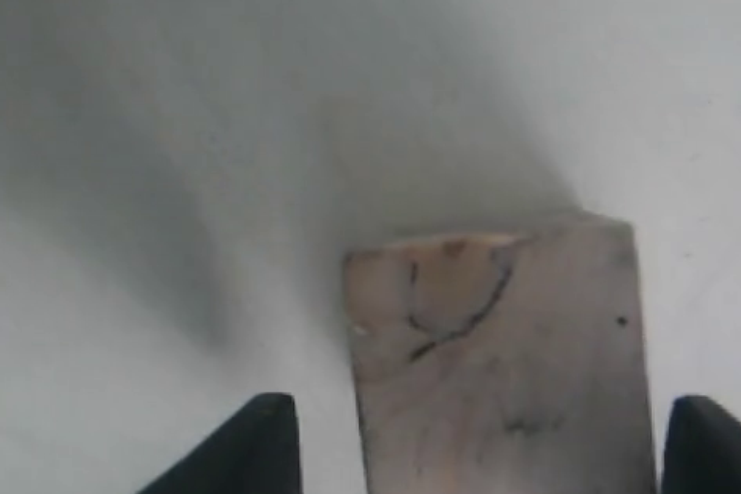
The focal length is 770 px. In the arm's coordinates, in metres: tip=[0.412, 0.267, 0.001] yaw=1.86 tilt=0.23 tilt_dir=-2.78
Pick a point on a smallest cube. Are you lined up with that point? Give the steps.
Smallest cube: at (502, 392)
Going straight down, the gripper lands at: (476, 441)
Gap right in the picture ~ 0.003 m
Gap up in the picture ~ 0.014 m
Picture right, in the arm's axes = (cos(yaw), sin(yaw)) = (cos(1.86), sin(1.86)) = (-0.285, 0.958)
Picture up, in the arm's axes = (-sin(yaw), cos(yaw)) = (-0.958, -0.285)
Move = gap right * picture right + gap up * picture up = 0.003 * (-0.285, 0.958) + 0.014 * (-0.958, -0.285) = (-0.014, -0.001) m
Target = tip + move = (0.412, 0.267) + (-0.014, -0.001) = (0.398, 0.266) m
Length of the move = sqrt((-0.014)**2 + (-0.001)**2) = 0.014 m
Lined up (within 0.02 m)? 0.014 < 0.02, so yes
